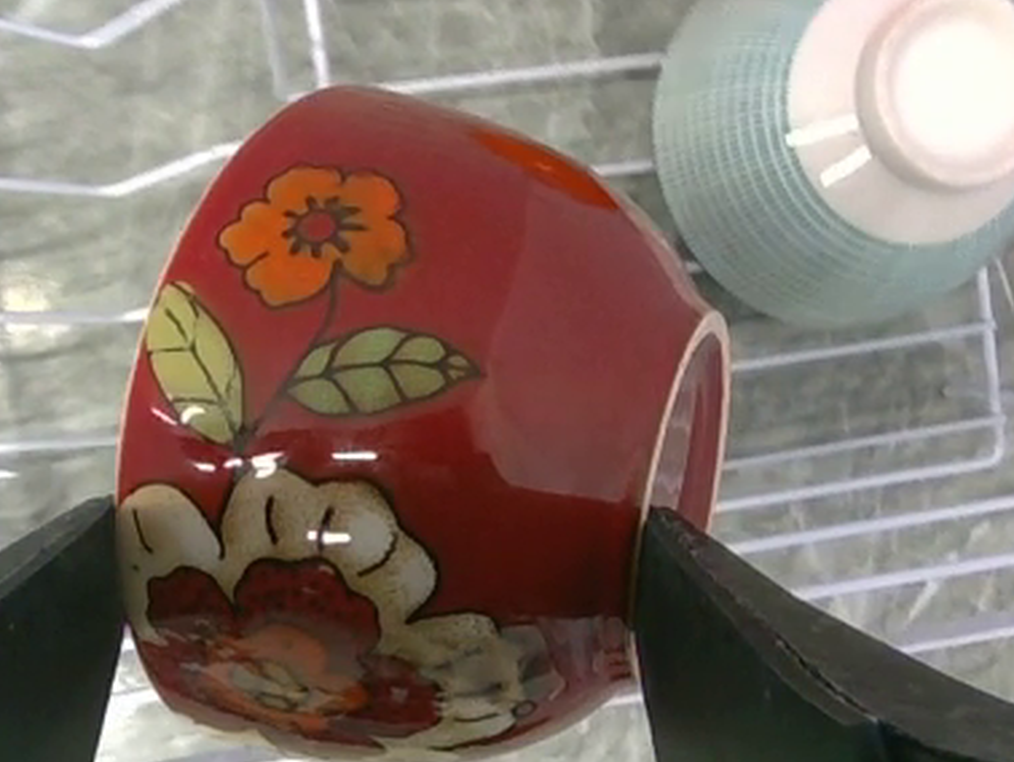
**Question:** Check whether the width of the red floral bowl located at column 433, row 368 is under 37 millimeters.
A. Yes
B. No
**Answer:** B

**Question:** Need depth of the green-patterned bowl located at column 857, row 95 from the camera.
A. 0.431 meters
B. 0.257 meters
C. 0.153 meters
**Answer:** B

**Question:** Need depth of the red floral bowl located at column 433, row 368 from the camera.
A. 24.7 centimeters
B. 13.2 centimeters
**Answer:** B

